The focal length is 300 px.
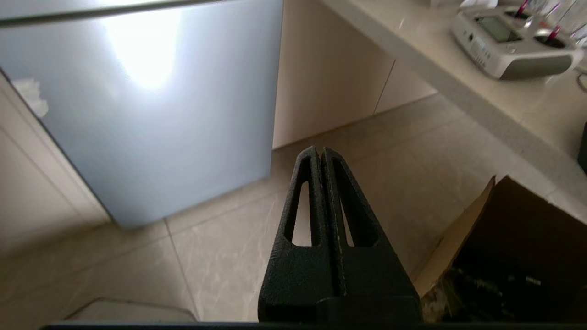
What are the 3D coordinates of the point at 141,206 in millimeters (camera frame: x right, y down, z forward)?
(-538, 146, 1036)

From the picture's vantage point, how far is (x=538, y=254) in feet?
3.186

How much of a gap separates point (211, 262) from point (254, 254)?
16.0cm

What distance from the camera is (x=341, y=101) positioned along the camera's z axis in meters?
1.330

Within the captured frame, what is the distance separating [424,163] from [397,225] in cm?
41.7

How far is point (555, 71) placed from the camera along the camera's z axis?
47.7 centimetres

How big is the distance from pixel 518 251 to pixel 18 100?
1.528 m

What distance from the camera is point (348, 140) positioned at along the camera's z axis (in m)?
1.543

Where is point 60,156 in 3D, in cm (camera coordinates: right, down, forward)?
(-66.6, -2.6, 84.0)

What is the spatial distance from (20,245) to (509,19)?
1.489 m

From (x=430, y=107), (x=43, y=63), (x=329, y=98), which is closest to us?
(x=43, y=63)

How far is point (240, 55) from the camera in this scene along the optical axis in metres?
0.806

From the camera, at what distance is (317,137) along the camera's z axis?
60.07 inches

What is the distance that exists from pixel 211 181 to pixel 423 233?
902mm

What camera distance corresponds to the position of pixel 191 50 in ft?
2.375

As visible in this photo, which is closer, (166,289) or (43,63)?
(43,63)

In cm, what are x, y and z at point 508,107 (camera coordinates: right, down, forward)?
(32.3, -8.7, 44.6)

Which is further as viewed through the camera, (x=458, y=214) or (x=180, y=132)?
(x=458, y=214)

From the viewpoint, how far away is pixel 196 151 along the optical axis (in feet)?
3.208

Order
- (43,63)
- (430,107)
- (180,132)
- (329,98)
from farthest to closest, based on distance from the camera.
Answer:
(430,107) > (329,98) > (180,132) > (43,63)

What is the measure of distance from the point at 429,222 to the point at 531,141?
0.950 m

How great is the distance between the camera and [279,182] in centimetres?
133.0

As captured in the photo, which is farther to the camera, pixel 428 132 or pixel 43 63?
pixel 428 132
